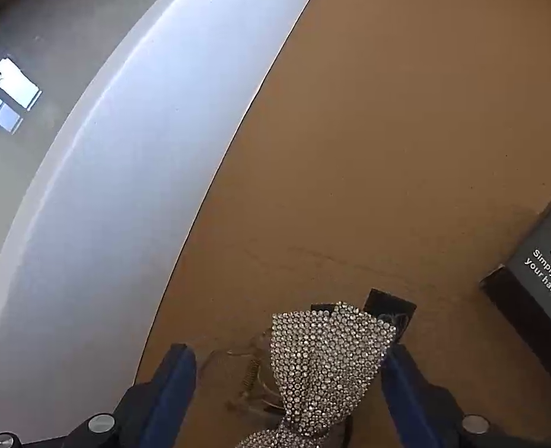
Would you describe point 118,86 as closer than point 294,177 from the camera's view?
Yes

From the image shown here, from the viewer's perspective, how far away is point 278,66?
0.227 meters

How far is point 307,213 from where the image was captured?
0.178 meters

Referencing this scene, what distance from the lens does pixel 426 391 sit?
0.085m

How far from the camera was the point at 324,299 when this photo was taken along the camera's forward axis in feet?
0.518

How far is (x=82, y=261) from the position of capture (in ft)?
0.412

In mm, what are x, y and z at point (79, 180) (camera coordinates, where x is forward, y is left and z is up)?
(116, 70, 17)

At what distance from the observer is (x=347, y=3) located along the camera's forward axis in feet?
0.795

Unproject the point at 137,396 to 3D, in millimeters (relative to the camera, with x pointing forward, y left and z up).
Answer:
(84, 37, -45)

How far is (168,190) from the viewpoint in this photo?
165 millimetres

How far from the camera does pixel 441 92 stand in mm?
189

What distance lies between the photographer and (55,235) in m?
0.111

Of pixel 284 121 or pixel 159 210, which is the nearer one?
pixel 159 210

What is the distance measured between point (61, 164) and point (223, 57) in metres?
0.104

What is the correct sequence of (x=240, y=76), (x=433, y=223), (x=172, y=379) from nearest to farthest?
1. (x=172, y=379)
2. (x=433, y=223)
3. (x=240, y=76)

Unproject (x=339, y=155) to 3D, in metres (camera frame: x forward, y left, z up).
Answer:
(0.187, -0.033, 0.036)

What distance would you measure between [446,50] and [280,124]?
12.3cm

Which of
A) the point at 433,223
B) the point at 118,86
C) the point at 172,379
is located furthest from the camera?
the point at 433,223

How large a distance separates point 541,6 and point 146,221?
33.6 cm

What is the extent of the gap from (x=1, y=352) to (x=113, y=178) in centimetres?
7.8

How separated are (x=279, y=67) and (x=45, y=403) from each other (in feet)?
0.748

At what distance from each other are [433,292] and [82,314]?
14.8cm
